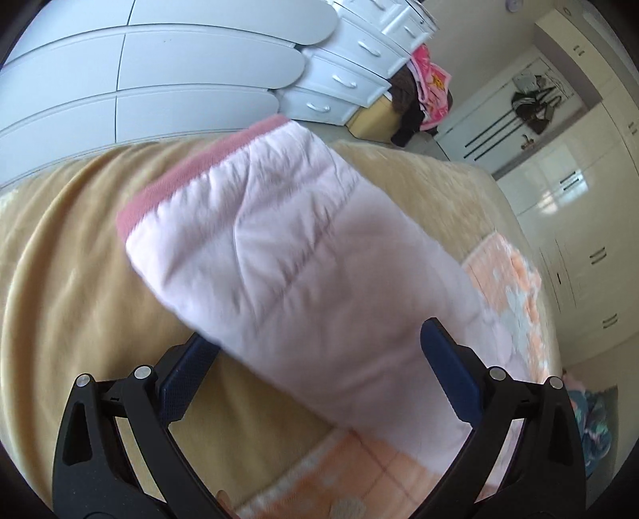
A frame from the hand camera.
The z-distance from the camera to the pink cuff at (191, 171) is 96 millimeters.
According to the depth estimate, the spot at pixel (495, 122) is 2030 millimeters from the camera.
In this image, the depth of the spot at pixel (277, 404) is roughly 101 millimeters.
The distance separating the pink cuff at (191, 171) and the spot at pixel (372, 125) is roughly 1322 millimeters.
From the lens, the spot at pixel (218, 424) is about 82 millimeters away.
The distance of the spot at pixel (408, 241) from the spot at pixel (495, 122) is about 3154 millimeters.
